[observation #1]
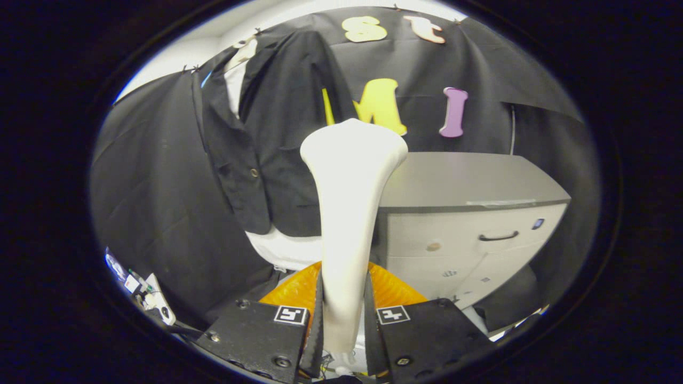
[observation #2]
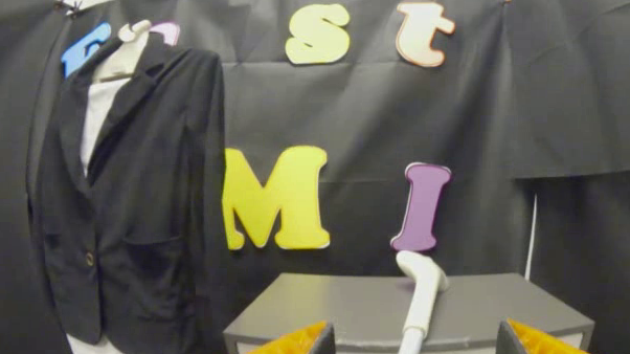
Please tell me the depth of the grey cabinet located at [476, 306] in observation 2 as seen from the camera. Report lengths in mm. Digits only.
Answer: 457
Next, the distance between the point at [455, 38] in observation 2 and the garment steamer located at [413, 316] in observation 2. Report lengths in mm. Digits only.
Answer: 935
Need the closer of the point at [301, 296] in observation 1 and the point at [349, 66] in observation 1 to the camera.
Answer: point at [301, 296] in observation 1
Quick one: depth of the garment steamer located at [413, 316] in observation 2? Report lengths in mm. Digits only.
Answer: 389
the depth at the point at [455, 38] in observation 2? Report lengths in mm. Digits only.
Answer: 910
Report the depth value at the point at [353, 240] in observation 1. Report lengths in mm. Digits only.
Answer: 117
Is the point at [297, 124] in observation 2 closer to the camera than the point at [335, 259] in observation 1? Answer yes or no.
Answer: No.
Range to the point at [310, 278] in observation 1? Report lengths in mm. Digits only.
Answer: 106
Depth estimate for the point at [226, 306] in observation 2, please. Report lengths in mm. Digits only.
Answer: 532
